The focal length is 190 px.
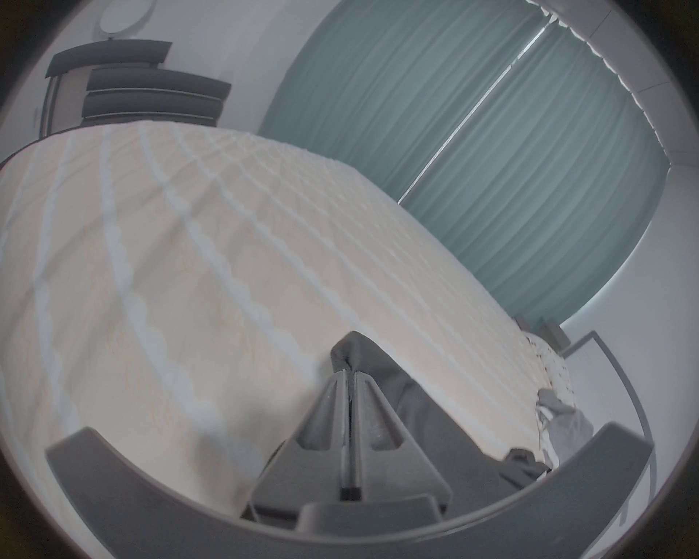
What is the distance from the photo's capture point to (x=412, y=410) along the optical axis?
14.5 centimetres

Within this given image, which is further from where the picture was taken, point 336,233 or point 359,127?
point 359,127

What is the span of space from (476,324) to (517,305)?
126.7 cm

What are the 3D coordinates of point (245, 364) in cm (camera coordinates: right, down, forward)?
(-6.9, 5.7, 11.0)

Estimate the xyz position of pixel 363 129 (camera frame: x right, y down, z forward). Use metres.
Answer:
(0.110, -1.151, 1.219)

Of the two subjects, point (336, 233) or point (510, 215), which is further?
point (510, 215)

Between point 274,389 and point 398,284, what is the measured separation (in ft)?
0.833

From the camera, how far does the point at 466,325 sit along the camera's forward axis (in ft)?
1.248

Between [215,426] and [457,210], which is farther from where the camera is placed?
[457,210]

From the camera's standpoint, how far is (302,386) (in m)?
0.122

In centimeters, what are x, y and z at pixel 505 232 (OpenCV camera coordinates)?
(110.0, -33.0, 107.1)

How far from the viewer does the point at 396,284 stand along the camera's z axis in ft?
1.013

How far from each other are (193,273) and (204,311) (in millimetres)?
36

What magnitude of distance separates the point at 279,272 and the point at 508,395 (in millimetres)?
497

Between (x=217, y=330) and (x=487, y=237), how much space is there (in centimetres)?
152.7

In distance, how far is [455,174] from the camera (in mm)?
1088

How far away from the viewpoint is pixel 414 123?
1.057m

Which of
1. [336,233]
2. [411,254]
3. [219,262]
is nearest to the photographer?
[219,262]

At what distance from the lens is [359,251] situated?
314mm

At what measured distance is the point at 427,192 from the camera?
1220 mm

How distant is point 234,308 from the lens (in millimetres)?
131

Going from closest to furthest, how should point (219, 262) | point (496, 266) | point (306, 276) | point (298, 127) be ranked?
1. point (219, 262)
2. point (306, 276)
3. point (496, 266)
4. point (298, 127)

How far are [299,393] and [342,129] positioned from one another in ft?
5.678
